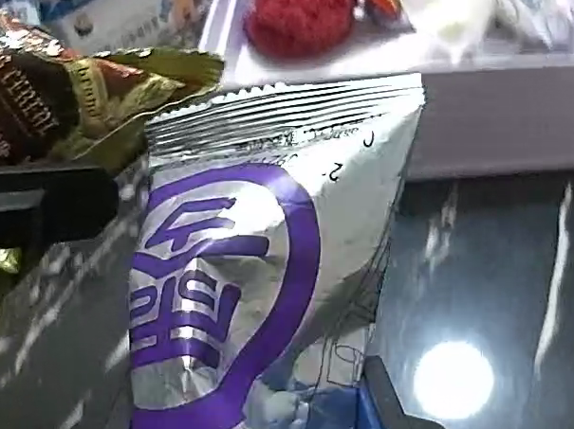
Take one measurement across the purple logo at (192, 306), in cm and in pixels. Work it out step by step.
True span ≈ 2.9 cm
Opposite edges: (129, 306), (307, 306)
Apparent span = 307 - 129 = 178 px
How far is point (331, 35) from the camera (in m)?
0.339
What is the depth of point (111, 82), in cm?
13.5
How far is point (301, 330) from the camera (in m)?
0.094
